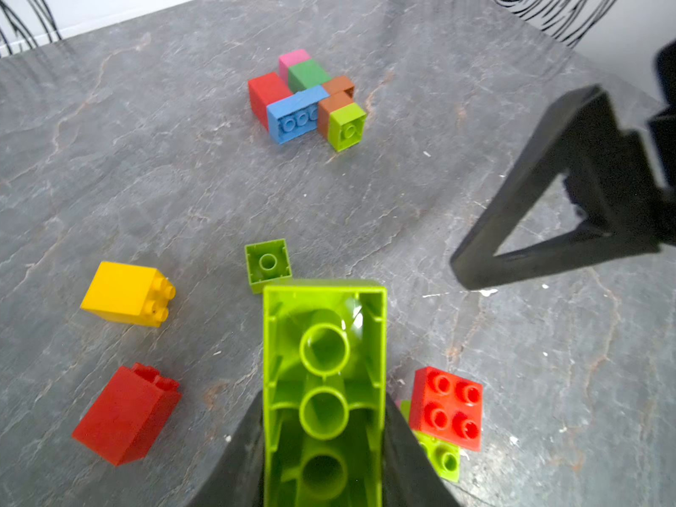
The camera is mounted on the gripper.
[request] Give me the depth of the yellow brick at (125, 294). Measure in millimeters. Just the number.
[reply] 182
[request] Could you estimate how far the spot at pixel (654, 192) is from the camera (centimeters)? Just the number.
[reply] 11.6
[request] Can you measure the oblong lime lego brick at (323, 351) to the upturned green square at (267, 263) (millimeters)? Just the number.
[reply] 154
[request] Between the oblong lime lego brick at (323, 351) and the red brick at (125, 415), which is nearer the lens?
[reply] oblong lime lego brick
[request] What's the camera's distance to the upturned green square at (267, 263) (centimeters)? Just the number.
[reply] 22.0
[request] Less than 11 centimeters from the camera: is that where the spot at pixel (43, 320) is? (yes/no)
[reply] No
